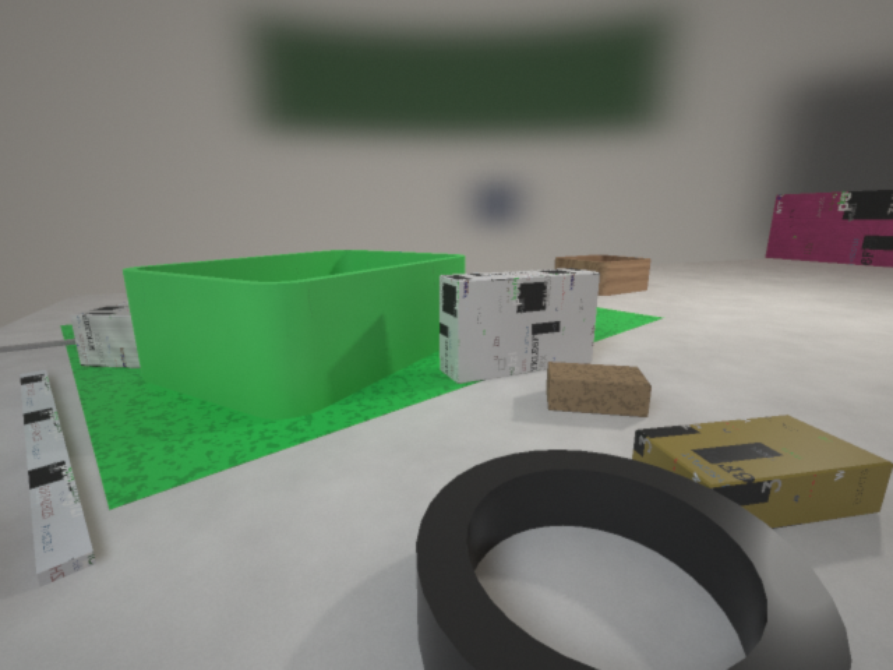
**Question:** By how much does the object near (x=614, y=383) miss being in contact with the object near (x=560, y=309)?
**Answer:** Roughly 3.3 cm.

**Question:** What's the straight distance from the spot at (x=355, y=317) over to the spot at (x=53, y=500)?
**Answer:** Roughly 16.4 cm.

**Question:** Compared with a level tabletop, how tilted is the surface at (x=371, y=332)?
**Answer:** Roughly 90 degrees.

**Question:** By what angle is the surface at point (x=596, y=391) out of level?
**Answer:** Roughly 90 degrees.

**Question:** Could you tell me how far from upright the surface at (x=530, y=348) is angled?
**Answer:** Roughly 0 degrees.

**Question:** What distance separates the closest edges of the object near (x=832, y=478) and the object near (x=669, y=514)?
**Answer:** Roughly 0.4 cm.

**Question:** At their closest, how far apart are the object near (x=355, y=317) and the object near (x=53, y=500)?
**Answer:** Roughly 4.8 cm.

